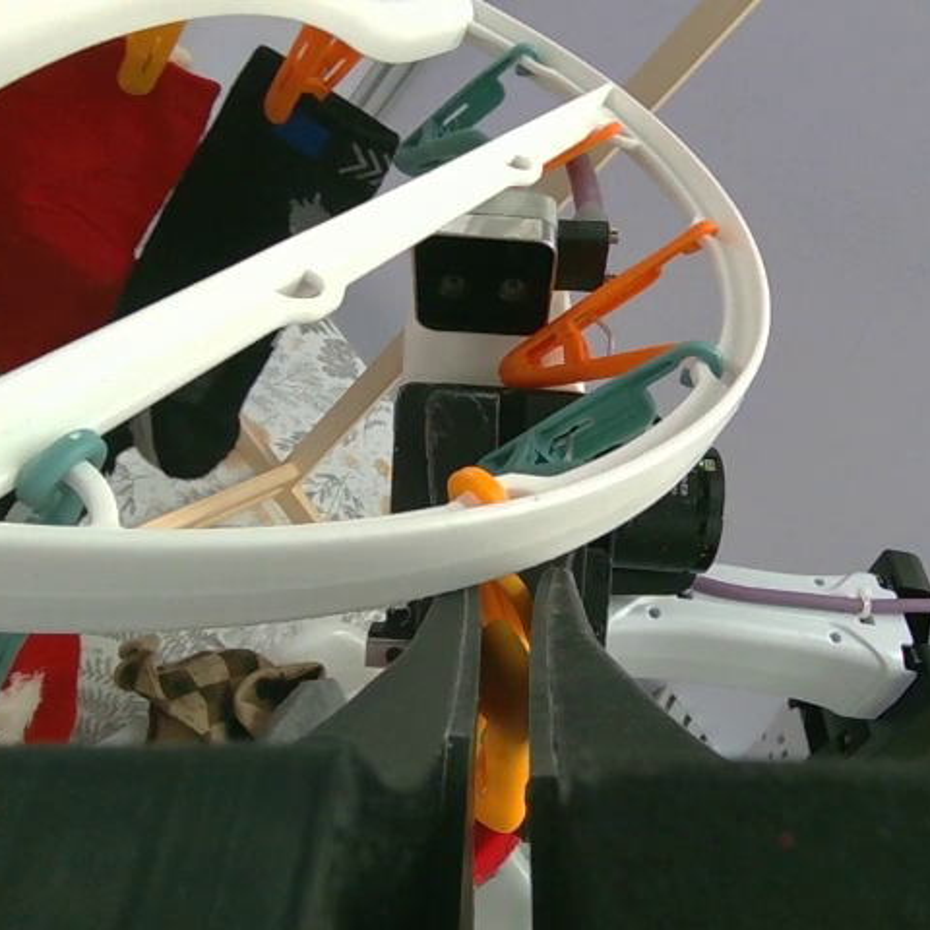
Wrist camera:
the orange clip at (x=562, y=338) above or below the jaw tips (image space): above
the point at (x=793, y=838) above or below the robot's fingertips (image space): below
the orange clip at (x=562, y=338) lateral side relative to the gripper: right
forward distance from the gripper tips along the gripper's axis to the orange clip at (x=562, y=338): 4 in
